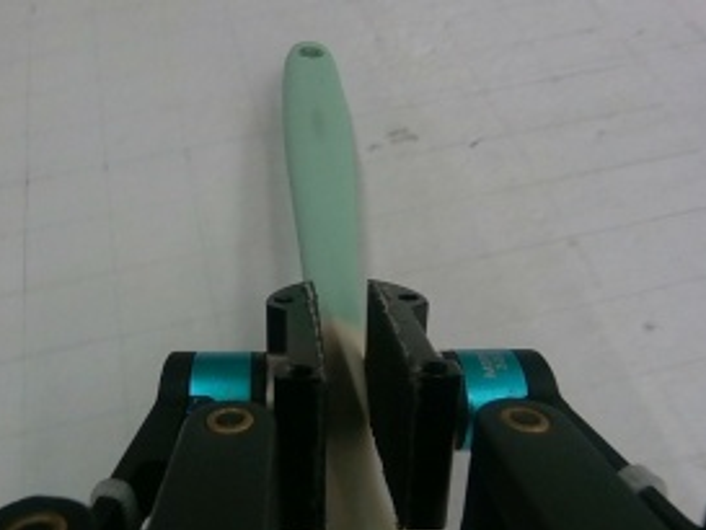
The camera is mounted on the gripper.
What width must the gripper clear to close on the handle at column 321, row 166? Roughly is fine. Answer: 0.02 m
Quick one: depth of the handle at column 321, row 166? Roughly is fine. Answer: 0.16 m
